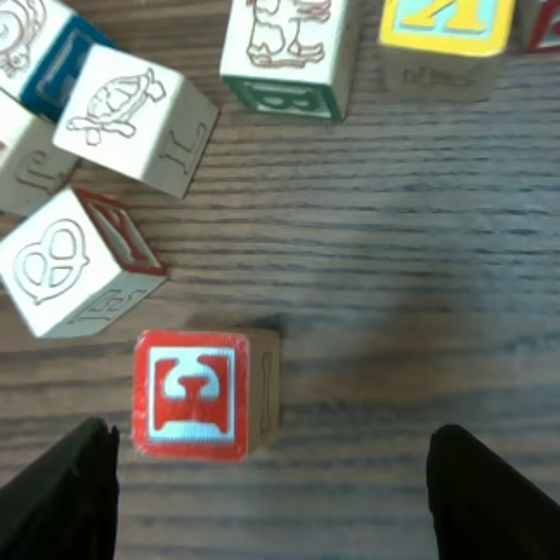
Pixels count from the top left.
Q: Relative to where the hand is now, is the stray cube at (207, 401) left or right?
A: left
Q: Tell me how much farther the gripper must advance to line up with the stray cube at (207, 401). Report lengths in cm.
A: around 3.4 cm
